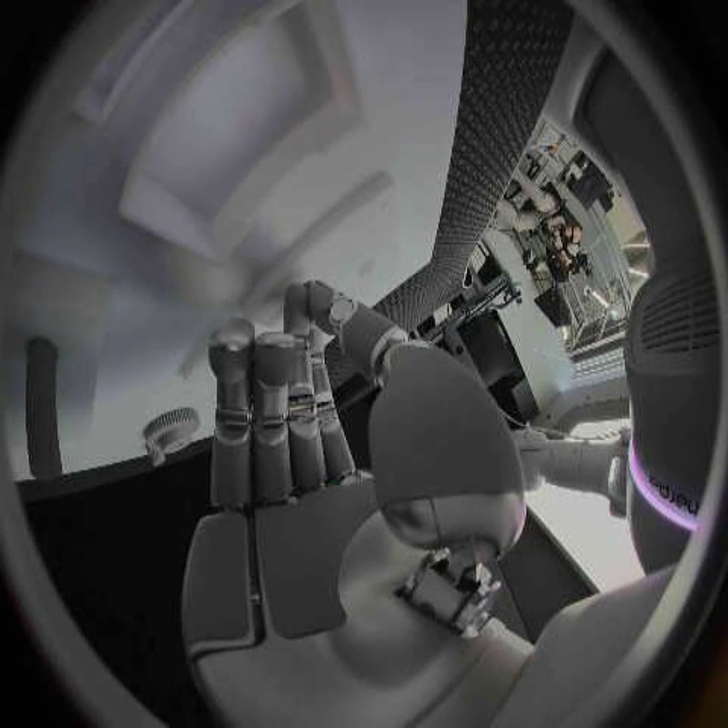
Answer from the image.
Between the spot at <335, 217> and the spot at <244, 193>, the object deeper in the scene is the spot at <335, 217>.
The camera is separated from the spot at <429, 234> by eighteen centimetres.
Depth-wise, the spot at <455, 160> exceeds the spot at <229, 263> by three centimetres.
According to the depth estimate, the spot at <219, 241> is seven centimetres from the camera.
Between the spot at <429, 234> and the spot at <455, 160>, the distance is seven centimetres.
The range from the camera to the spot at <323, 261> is twelve centimetres.
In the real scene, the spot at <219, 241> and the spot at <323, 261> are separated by six centimetres, point to point.
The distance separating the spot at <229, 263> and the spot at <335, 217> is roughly six centimetres.
